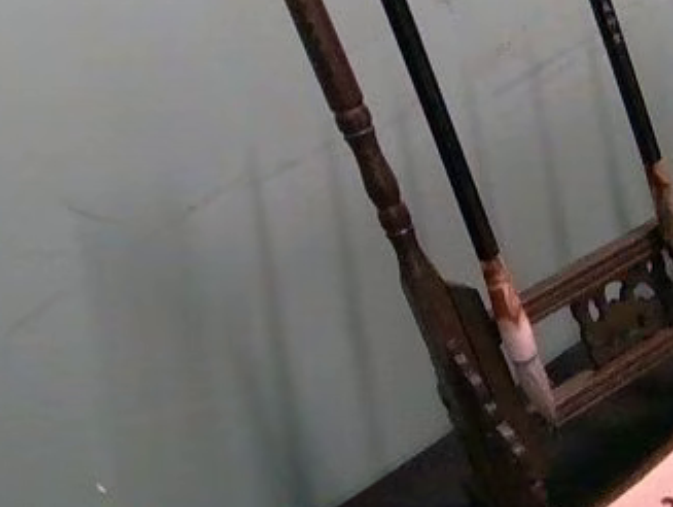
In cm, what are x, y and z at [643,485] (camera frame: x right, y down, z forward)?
(9.9, 7.4, 27.1)

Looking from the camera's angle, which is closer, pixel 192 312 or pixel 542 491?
pixel 542 491

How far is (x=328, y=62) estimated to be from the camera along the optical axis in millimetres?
215

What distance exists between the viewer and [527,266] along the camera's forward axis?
0.364 metres

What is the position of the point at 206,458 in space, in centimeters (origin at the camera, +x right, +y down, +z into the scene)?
(-5.2, 8.1, 33.5)

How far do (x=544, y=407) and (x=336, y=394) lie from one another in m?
0.113

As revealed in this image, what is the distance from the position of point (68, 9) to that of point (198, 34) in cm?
4.8

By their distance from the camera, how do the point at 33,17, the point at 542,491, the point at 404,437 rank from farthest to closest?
the point at 404,437, the point at 33,17, the point at 542,491

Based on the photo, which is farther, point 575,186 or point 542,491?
point 575,186

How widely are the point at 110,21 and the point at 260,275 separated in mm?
114

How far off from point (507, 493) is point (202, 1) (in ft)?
0.668

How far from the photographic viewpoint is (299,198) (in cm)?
32.8

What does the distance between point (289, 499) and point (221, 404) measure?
0.164 feet

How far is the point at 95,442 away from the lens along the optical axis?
32.1 cm

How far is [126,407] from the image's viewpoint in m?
0.322

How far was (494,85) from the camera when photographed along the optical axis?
13.64 inches

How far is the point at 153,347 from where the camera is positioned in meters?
0.321

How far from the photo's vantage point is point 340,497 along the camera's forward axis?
35.4 cm

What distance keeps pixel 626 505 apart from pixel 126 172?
0.208m

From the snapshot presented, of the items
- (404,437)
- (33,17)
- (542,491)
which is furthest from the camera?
(404,437)

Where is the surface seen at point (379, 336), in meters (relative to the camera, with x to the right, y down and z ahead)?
(0.018, 0.034, 0.348)

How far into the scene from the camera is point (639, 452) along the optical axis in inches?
11.11

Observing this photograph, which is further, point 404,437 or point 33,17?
point 404,437
